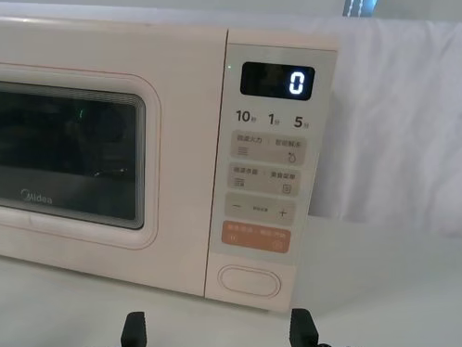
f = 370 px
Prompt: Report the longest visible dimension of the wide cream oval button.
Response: approx. 2.3 inches

